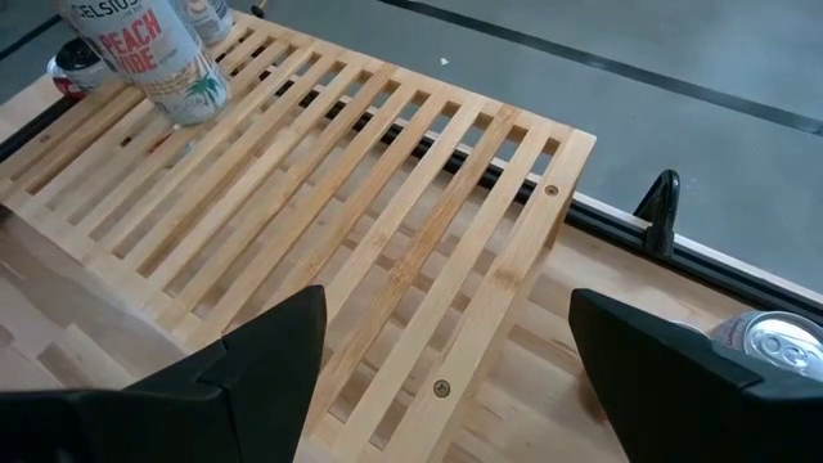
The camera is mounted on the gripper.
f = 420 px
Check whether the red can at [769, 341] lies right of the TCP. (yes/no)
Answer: Yes
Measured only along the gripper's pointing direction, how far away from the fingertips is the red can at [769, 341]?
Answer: 12.3 cm
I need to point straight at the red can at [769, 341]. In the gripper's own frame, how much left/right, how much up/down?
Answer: Right 20.8 cm / down 10.0 cm
